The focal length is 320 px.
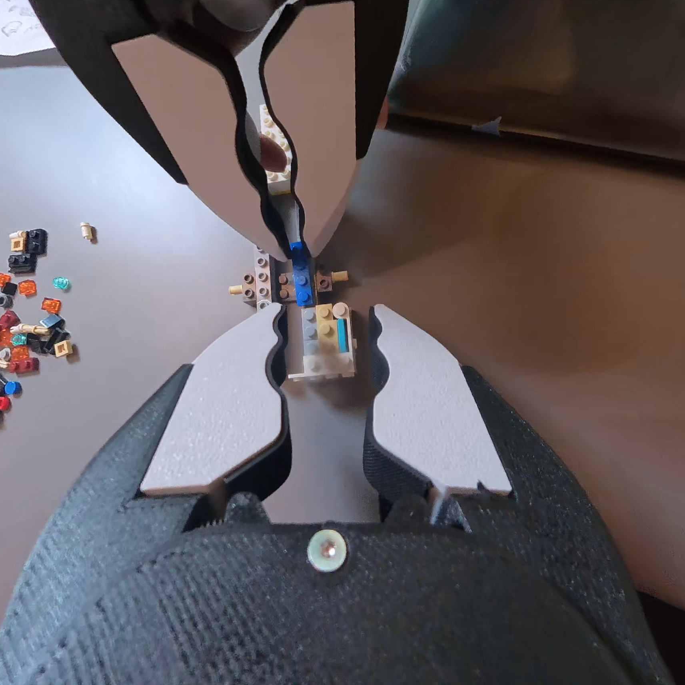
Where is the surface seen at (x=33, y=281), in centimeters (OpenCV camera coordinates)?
(-20.0, -4.0, 19.9)

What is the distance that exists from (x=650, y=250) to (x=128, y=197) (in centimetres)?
28.9

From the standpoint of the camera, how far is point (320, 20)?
0.263 ft

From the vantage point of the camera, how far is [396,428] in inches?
3.00

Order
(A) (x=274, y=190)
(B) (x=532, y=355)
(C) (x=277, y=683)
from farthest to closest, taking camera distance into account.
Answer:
1. (A) (x=274, y=190)
2. (B) (x=532, y=355)
3. (C) (x=277, y=683)

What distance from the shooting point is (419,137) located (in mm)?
177

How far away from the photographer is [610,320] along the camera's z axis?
6.16 inches

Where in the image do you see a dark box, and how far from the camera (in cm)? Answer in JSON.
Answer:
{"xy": [568, 50], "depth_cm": 15.6}

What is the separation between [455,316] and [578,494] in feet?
0.362

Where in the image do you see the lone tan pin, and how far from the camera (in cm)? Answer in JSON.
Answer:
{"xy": [87, 232], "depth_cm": 19.3}

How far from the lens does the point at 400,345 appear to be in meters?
0.104

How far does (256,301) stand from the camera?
17.5 centimetres

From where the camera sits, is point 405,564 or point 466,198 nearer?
point 405,564

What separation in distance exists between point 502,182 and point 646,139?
6.0 centimetres

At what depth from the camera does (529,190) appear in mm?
167

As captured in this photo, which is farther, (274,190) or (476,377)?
(274,190)

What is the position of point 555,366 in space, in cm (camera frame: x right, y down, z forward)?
(10.1, 1.1, 15.8)

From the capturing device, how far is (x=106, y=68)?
0.273 ft

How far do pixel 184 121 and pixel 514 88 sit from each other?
15.9cm
